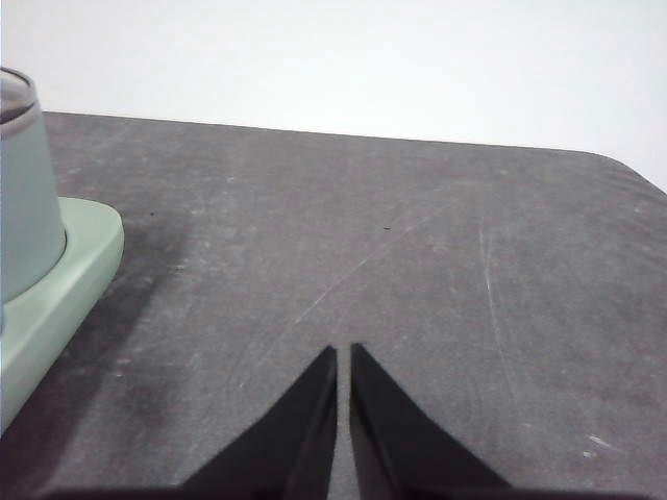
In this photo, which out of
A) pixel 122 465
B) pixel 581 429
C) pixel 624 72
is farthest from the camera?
pixel 624 72

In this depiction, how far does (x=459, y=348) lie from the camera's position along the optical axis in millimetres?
327

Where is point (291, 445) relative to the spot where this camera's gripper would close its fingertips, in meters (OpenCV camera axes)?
(-0.009, 0.002, -0.047)

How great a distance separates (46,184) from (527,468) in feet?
0.994

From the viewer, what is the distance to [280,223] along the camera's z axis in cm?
45.9

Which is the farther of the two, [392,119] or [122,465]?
[392,119]

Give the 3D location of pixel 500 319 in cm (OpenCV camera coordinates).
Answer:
(12.1, 5.4, 35.9)

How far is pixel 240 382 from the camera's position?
0.283 metres

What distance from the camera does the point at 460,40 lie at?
643 millimetres

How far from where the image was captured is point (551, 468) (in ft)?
0.827

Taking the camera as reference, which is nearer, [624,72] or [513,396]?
[513,396]

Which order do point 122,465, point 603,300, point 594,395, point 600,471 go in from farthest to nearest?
point 603,300
point 594,395
point 600,471
point 122,465

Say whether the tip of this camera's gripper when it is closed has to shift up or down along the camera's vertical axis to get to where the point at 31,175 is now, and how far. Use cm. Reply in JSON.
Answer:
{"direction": "up", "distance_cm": 6.7}

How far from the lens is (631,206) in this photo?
57.3 cm

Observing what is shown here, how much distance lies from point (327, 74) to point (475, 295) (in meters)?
0.425

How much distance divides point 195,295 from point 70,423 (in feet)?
0.401

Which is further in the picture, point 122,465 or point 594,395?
point 594,395

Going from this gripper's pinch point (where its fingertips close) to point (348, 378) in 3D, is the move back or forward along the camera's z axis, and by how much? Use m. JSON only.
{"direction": "forward", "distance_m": 0.170}

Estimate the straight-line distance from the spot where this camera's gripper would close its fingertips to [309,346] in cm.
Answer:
19.7

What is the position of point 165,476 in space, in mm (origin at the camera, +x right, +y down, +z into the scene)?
(-85, 111, 229)

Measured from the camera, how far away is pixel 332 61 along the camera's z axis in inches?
26.04

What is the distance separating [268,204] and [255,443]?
42.8 cm

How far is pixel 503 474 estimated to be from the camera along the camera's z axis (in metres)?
0.246

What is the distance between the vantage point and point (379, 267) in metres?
0.407

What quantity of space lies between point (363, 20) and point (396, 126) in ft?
0.499

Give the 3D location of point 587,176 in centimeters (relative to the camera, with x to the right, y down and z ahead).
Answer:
(33.7, -9.9, 64.9)

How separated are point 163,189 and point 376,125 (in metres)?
0.339
